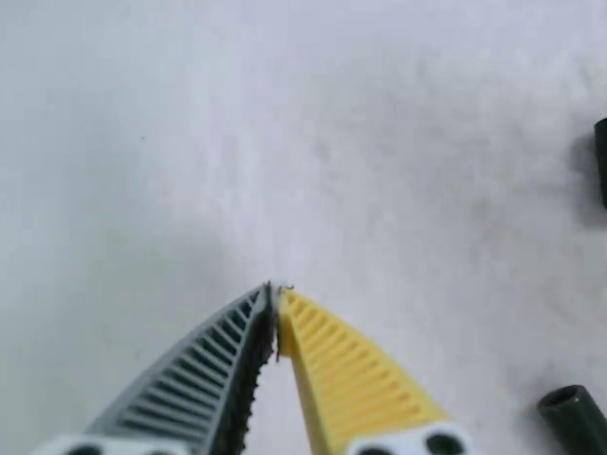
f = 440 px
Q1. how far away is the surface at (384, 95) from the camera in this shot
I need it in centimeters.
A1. 19.6 cm

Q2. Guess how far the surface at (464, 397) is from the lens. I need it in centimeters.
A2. 16.7 cm

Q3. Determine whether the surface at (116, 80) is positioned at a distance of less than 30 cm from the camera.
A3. yes

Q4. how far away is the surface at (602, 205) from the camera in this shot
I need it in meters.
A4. 0.171 m

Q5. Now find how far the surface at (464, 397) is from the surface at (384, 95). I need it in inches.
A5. 5.1 in

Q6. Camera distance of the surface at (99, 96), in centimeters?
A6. 22.2 cm

